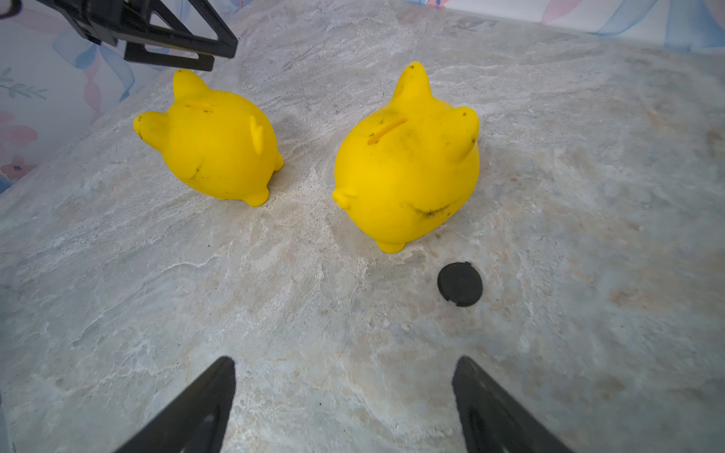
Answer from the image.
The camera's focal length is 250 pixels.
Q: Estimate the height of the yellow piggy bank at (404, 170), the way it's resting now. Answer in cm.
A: 10.9 cm
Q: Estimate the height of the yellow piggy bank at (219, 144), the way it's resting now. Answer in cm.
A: 10.7 cm
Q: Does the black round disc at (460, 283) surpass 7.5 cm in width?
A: no
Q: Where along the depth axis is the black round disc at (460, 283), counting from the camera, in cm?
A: 21.6 cm
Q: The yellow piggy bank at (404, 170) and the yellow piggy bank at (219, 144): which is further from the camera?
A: the yellow piggy bank at (219, 144)
